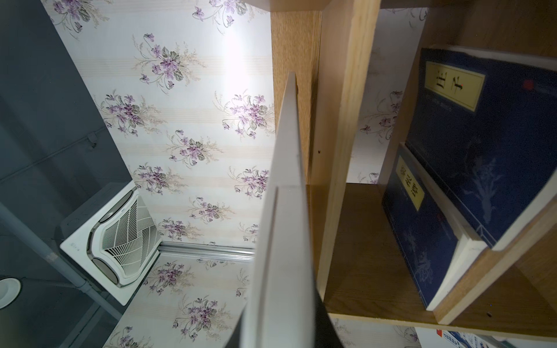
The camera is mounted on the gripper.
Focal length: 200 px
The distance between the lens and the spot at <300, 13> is 0.288 meters.
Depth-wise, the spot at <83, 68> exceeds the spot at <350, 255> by 0.182 meters.
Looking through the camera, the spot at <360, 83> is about 0.106 meters away.
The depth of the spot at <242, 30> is 0.423 meters.
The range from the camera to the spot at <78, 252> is 1.380 meters.
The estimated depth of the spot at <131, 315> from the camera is 0.630 meters.
